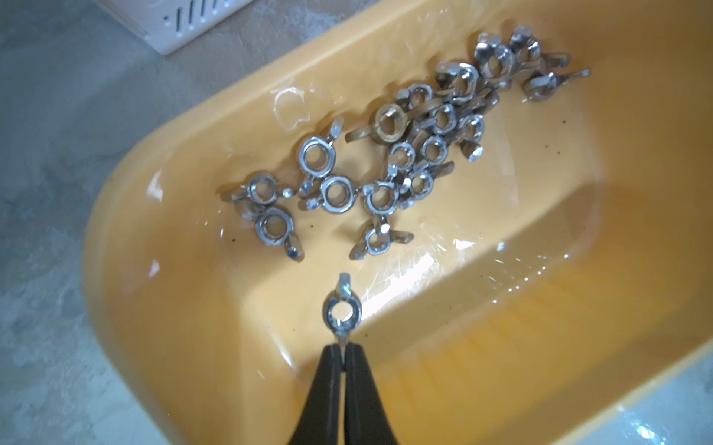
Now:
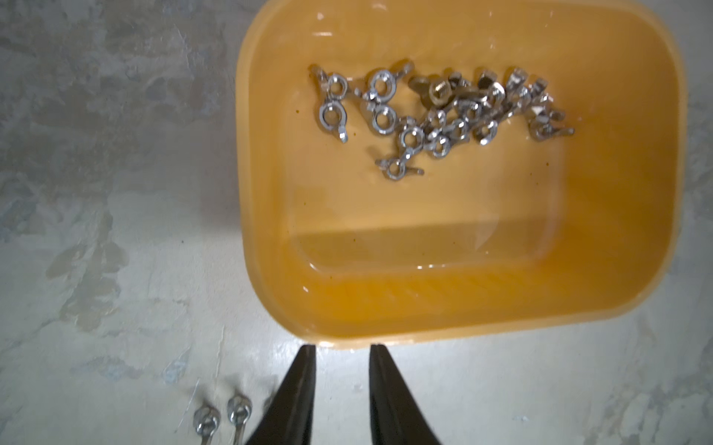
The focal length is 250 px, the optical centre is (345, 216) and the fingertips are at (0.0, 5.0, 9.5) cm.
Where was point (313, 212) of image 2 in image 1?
[307, 334]
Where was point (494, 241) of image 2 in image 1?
[530, 249]
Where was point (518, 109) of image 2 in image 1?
[503, 87]
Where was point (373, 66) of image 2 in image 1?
[294, 139]
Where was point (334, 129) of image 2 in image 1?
[284, 242]
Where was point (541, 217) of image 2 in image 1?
[577, 189]
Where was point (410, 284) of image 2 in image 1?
[450, 353]
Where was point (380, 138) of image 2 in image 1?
[344, 214]
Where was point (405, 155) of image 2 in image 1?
[382, 220]
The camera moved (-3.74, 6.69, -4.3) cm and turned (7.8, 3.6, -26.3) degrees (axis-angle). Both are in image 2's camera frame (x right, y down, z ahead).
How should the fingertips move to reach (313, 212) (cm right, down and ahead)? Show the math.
Match in image 1: (307, 334)
Lens distortion: small
With the camera's turn undone = (307, 334) rotated by (-7.8, -3.6, 26.3) degrees = (227, 344)
Disparity in y = 344 - 212 = 132 px
Pixels from centre = 344 - 216 = 128 px
Depth = (focal length * move down - pixels from centre * move ahead) / disparity = (250 * 6.69 - 128 * (-4.3)) / 132 = (1672.5 - (-550.4)) / 132 = 2222.9 / 132 = 16.8 cm
Right of the camera = (x - centre x) * depth / focal length = (313 - 345) * 16.8 / 250 = -2.2 cm
Down from the camera = (y - centre y) * depth / focal length = (212 - 216) * 16.8 / 250 = -0.3 cm
From the fingertips = (right, down, depth) - fingertips = (-2.2, -0.3, 16.8) - (0.0, 5.0, 9.5) = (-2.2, -5.3, 7.3) cm
Is that point where the fingertips would close? no
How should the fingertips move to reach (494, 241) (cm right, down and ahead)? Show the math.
Match in image 1: (530, 249)
Lens distortion: small
With the camera's turn undone = (530, 249) rotated by (-7.8, -3.6, 26.3) degrees = (474, 358)
Disparity in y = 358 - 241 = 117 px
Pixels from centre = 358 - 216 = 142 px
Depth = (focal length * move down - pixels from centre * move ahead) / disparity = (250 * 6.69 - 142 * (-4.3)) / 117 = (1672.5 - (-610.6)) / 117 = 2283.1 / 117 = 19.5 cm
Right of the camera = (x - centre x) * depth / focal length = (494 - 345) * 19.5 / 250 = 11.6 cm
Down from the camera = (y - centre y) * depth / focal length = (241 - 216) * 19.5 / 250 = 1.9 cm
From the fingertips = (right, down, depth) - fingertips = (11.6, 1.9, 19.5) - (0.0, 5.0, 9.5) = (11.6, -3.1, 10.0) cm
Is that point where the fingertips would close? no
